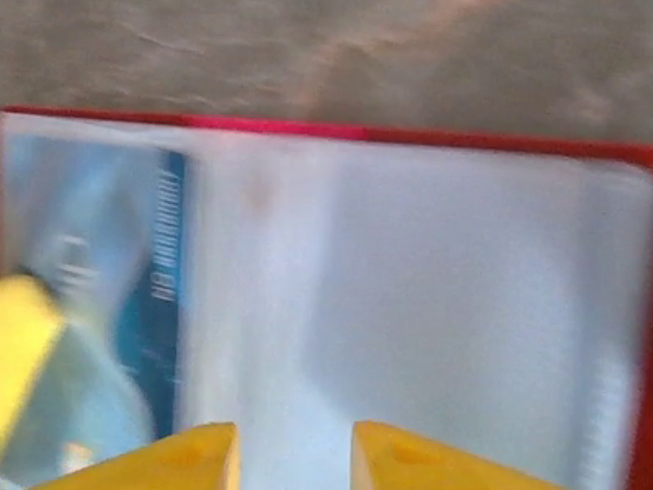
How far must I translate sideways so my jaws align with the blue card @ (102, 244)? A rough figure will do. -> Probably 4 cm to the left.
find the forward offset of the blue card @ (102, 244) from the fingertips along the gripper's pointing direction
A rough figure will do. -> About 5 cm along the axis.
